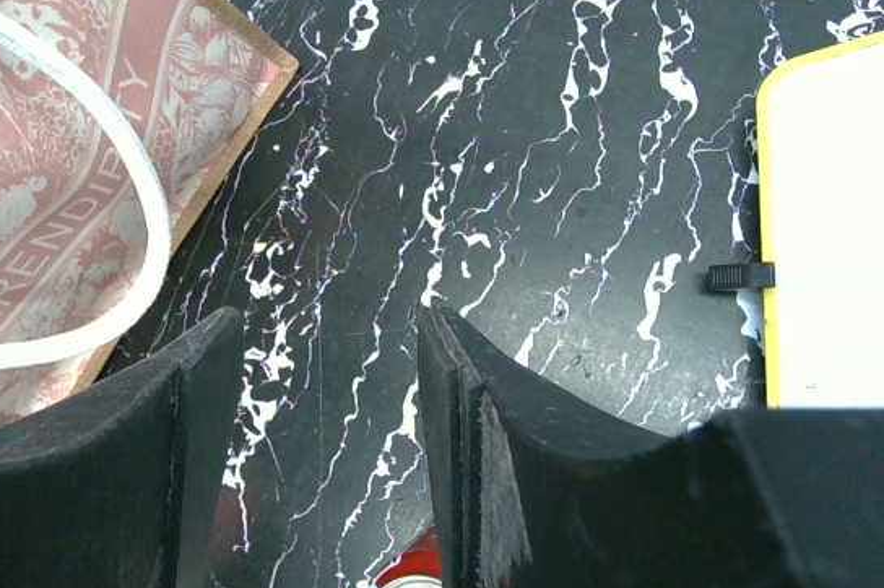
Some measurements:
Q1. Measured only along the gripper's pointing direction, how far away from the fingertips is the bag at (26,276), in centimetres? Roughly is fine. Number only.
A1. 14

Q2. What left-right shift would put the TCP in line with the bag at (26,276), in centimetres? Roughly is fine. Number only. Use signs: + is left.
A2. 18

